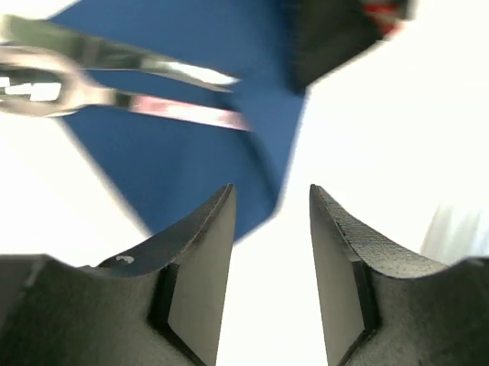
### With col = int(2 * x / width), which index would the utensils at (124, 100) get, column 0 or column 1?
column 0

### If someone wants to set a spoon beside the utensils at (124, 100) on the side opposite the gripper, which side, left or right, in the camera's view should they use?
left

